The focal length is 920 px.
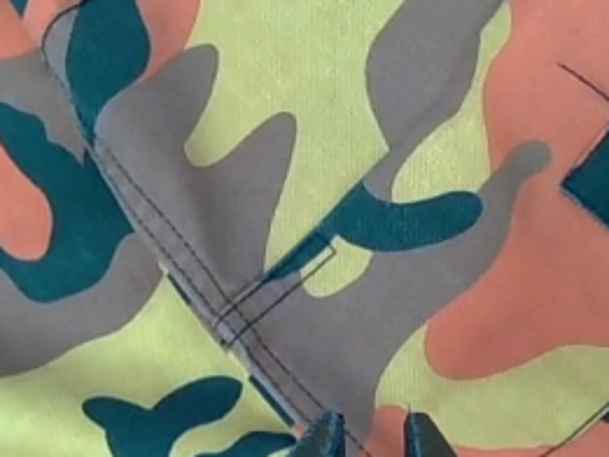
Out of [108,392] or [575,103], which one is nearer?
[575,103]

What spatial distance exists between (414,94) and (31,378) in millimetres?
148

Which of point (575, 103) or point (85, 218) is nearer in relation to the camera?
point (575, 103)

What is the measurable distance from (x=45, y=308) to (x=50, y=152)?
4.9 cm

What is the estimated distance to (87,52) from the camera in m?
0.287

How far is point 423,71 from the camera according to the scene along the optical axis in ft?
0.887

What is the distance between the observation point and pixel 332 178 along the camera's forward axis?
275 millimetres

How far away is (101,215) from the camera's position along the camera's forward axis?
0.294 m

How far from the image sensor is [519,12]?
25.2 centimetres

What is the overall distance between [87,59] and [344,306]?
0.107m

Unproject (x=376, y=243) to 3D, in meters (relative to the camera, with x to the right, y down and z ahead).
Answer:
(0.022, 0.005, 0.270)

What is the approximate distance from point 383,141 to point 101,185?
90mm

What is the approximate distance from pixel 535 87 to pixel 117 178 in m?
0.126

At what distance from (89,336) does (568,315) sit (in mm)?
147

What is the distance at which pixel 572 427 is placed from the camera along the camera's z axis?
0.777ft

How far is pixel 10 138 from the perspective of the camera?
0.995 feet

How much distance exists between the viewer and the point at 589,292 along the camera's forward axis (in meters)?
0.237

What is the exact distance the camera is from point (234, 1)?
0.286m

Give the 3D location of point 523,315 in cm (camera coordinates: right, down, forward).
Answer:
(6.1, 2.4, 25.0)

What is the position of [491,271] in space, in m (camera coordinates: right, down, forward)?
(0.053, 0.012, 0.258)
